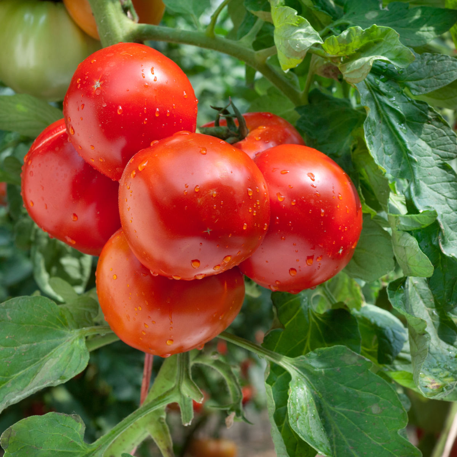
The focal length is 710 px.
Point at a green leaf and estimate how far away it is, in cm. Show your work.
Position in the image: (366, 50)
Edges: (324, 50), (407, 48)
Span in pixels = √((407 − 324)² + (50 − 48)²) = 83 px
Actual span ≈ 4.2 cm
Depth = focal length × actual span ÷ span in pixels = 710 × 4.2 ÷ 83 = 35.9 cm
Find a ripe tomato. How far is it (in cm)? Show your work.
Position in the image: (192, 206)
Edges: (119, 198), (268, 214)
Span in pixels = √((268 − 119)² + (214 − 198)²) = 150 px
Actual span ≈ 7.2 cm
Depth = focal length × actual span ÷ span in pixels = 710 × 7.2 ÷ 150 = 34.1 cm
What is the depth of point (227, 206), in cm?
33.6
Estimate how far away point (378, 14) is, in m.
0.413
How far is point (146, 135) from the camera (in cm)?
35.9
